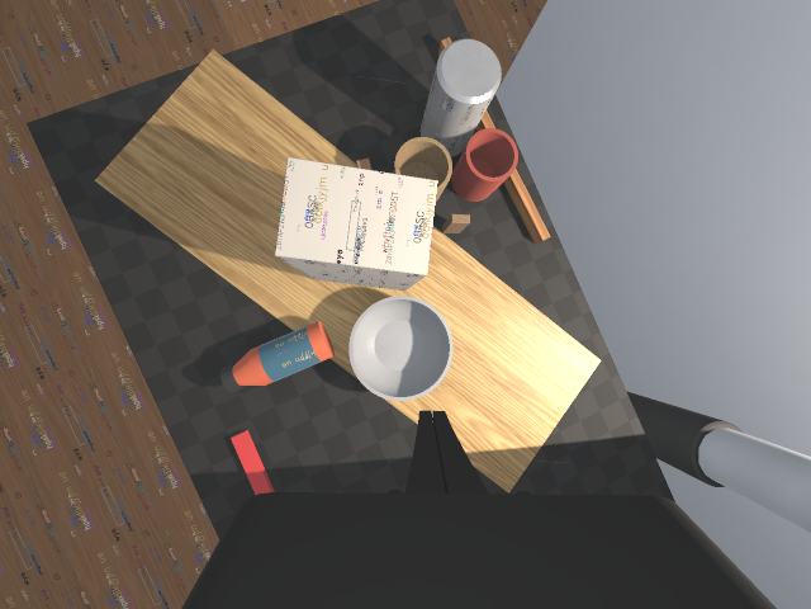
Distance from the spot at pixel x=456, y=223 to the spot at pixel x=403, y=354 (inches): 6.9
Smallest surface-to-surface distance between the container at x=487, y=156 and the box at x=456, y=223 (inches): 1.4
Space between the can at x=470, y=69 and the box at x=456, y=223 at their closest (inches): 3.6
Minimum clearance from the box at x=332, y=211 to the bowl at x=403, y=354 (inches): 0.4
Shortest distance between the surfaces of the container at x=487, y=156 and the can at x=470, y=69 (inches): 0.3
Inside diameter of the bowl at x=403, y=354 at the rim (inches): 4.5
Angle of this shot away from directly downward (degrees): 6
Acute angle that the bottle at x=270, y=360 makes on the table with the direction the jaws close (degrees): 24
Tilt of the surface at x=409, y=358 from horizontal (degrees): 1
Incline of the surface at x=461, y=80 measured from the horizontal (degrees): 0
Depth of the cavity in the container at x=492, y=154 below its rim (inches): 2.5
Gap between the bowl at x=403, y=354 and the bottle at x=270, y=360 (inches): 0.8
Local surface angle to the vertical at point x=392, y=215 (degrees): 90
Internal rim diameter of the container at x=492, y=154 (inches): 2.1
